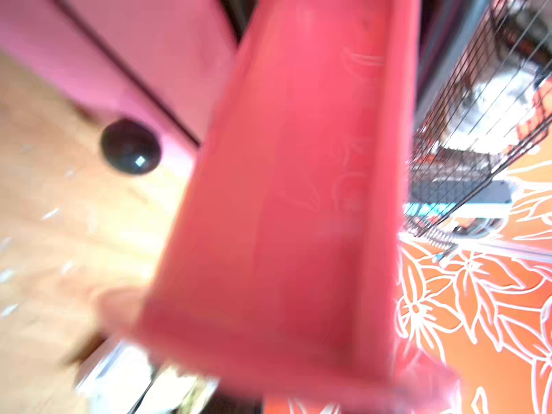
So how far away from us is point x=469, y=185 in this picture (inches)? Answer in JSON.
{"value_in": 13.2}

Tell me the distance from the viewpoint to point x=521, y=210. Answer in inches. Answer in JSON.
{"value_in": 20.8}

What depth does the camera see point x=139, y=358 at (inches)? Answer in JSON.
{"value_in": 8.0}

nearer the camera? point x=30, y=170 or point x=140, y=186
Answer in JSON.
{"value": "point x=30, y=170"}

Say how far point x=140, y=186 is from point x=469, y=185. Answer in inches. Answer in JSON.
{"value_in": 17.1}

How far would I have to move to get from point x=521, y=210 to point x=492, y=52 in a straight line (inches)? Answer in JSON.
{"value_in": 23.4}

